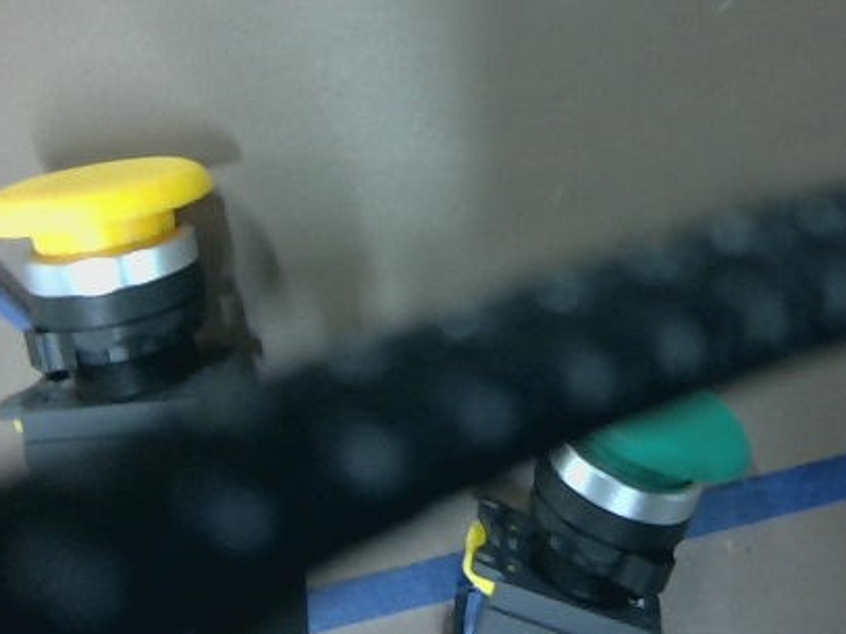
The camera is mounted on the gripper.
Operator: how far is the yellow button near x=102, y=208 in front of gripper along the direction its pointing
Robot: 0.4 inches ahead.
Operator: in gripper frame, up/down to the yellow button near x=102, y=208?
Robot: Just 2.2 inches up.
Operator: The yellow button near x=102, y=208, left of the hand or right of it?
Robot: Confirmed: left.
